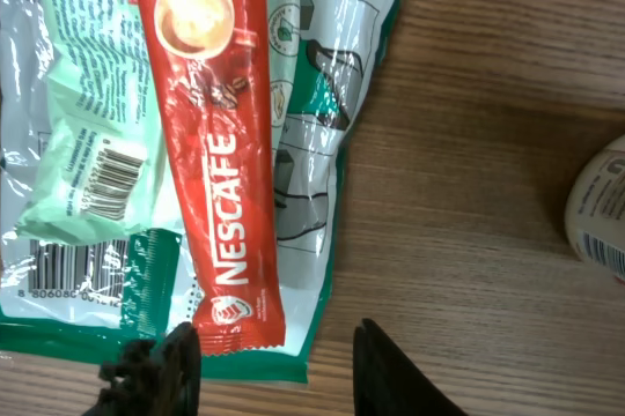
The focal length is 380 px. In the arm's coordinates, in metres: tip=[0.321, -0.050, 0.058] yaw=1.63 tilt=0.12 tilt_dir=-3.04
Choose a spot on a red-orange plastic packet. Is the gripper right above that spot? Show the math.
Red-orange plastic packet: pixel (205, 34)
Where the gripper would land: (277, 290)
Gap right in the image ≈ -0.019 m
Gap up in the image ≈ 0.073 m
Image right, in the arm's axes = (cos(yaw), sin(yaw)) = (cos(1.63), sin(1.63)) = (-0.059, 0.998)
Image up, in the arm's axes = (-sin(yaw), cos(yaw)) = (-0.998, -0.059)
Move = gap right × image right + gap up × image up = -0.019 × (-0.059, 0.998) + 0.073 × (-0.998, -0.059) = (-0.072, -0.023) m
Target = tip + move = (0.321, -0.050) + (-0.072, -0.023) = (0.249, -0.073) m
Distance to move = √((-0.072)² + (-0.023)²) = 0.076 m
Lined up (within 0.02 m)? 0.076 ≥ 0.02, so no
